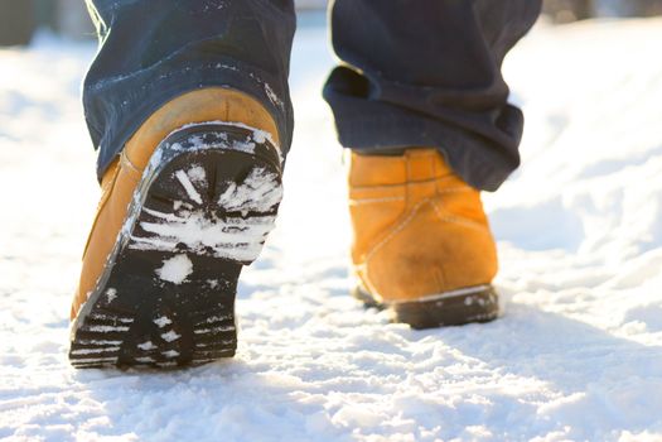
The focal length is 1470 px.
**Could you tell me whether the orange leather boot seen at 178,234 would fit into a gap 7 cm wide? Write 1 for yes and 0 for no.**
0

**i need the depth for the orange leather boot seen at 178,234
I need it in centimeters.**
Around 95.5 cm

